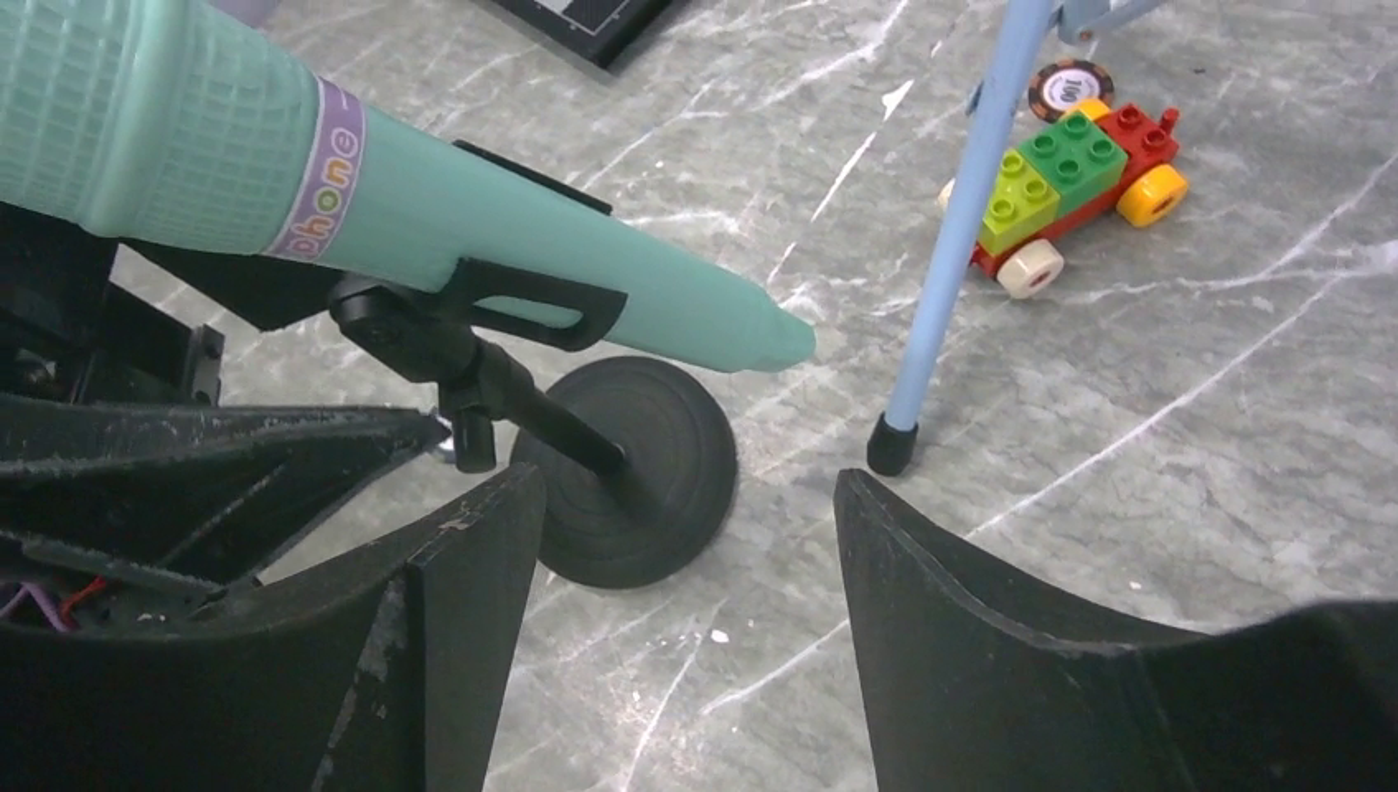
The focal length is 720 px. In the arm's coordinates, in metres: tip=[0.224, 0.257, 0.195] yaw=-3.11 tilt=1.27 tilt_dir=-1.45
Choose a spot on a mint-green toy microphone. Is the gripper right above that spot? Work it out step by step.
Mint-green toy microphone: pixel (182, 141)
Going straight down, the gripper lands at: (817, 588)
Gap right in the image ≈ -0.058 m
Gap up in the image ≈ 0.039 m
Image right, in the arm's axes = (cos(yaw), sin(yaw)) = (cos(-3.11), sin(-3.11)) = (-1.000, -0.032)
Image up, in the arm's axes = (-sin(yaw), cos(yaw)) = (0.032, -1.000)
Move = gap right × image right + gap up × image up = -0.058 × (-1.000, -0.032) + 0.039 × (0.032, -1.000) = (0.059, -0.037) m
Target = tip + move = (0.224, 0.257) + (0.059, -0.037) = (0.283, 0.220) m
Distance to move = √(0.059² + (-0.037)²) = 0.070 m
Lined up (within 0.02 m)? 0.070 ≥ 0.02, so no
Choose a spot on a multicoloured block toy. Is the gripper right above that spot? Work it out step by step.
Multicoloured block toy: pixel (1090, 165)
Going straight down, the gripper lands at: (817, 588)
Gap right in the image ≈ 0.131 m
Gap up in the image ≈ 0.161 m
Image right, in the arm's axes = (cos(yaw), sin(yaw)) = (cos(-3.11), sin(-3.11)) = (-1.000, -0.032)
Image up, in the arm's axes = (-sin(yaw), cos(yaw)) = (0.032, -1.000)
Move = gap right × image right + gap up × image up = 0.131 × (-1.000, -0.032) + 0.161 × (0.032, -1.000) = (-0.126, -0.165) m
Target = tip + move = (0.224, 0.257) + (-0.126, -0.165) = (0.098, 0.092) m
Distance to move = √((-0.126)² + (-0.165)²) = 0.208 m
Lined up (within 0.02 m)? 0.208 ≥ 0.02, so no
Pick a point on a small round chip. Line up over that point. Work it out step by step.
Small round chip: pixel (1070, 81)
Going straight down, the gripper lands at: (817, 588)
Gap right in the image ≈ 0.146 m
Gap up in the image ≈ 0.246 m
Image right, in the arm's axes = (cos(yaw), sin(yaw)) = (cos(-3.11), sin(-3.11)) = (-1.000, -0.032)
Image up, in the arm's axes = (-sin(yaw), cos(yaw)) = (0.032, -1.000)
Move = gap right × image right + gap up × image up = 0.146 × (-1.000, -0.032) + 0.246 × (0.032, -1.000) = (-0.138, -0.251) m
Target = tip + move = (0.224, 0.257) + (-0.138, -0.251) = (0.086, 0.006) m
Distance to move = √((-0.138)² + (-0.251)²) = 0.286 m
Already lined up (within 0.02 m)? 0.286 ≥ 0.02, so no
